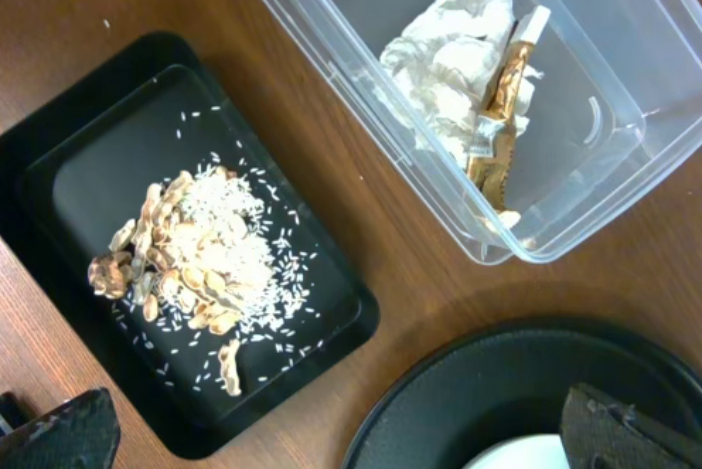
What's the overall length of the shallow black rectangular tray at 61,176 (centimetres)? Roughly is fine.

28 cm.

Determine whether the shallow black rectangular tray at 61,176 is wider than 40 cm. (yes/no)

No.

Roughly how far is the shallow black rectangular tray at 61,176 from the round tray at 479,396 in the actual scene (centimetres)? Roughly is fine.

38 cm.

